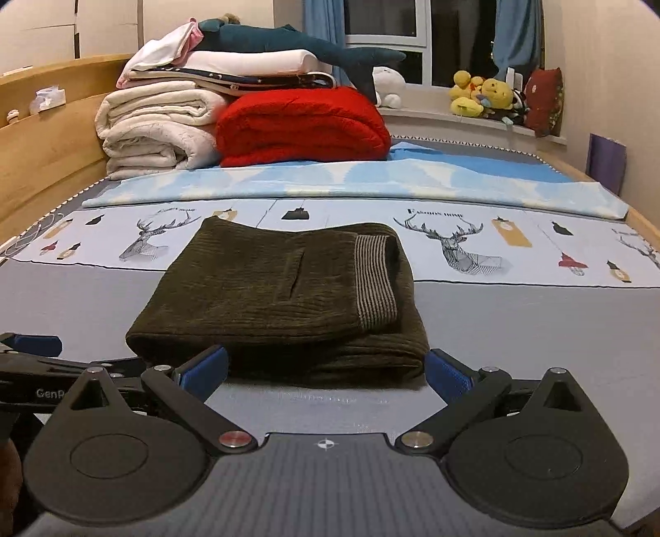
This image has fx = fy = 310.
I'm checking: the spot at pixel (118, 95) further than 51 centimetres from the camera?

yes

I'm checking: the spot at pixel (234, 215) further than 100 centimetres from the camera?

no

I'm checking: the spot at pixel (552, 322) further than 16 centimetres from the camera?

yes

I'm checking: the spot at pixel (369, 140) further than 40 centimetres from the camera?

yes

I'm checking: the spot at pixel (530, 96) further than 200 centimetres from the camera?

no

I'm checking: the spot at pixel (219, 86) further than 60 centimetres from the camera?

yes

